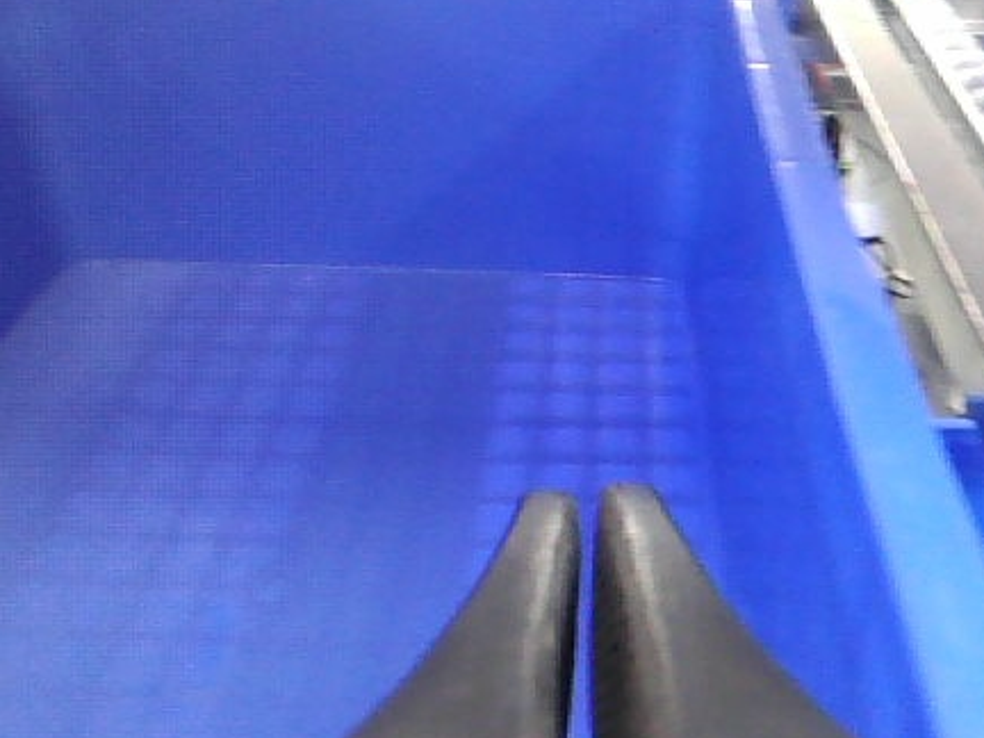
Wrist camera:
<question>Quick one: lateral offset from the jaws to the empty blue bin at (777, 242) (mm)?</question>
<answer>right 50 mm</answer>
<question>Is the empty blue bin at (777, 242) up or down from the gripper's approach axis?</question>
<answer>down</answer>
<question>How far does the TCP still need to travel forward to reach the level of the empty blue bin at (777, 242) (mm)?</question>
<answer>170 mm</answer>
